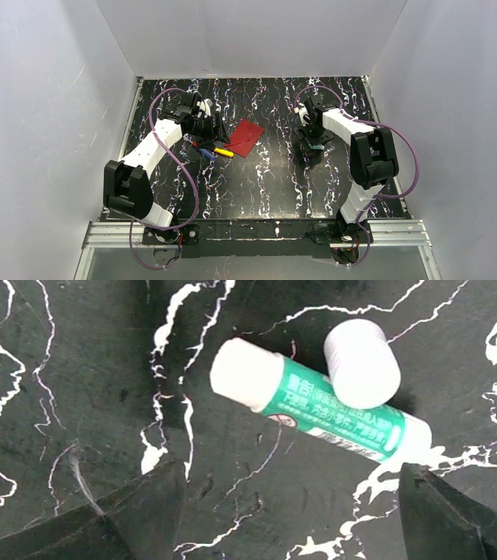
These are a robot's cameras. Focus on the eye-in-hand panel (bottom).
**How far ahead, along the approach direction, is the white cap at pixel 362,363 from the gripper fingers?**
0.014 meters

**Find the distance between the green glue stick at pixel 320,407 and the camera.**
0.145 meters

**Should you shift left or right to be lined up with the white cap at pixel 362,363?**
right

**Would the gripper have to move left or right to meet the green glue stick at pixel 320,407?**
right

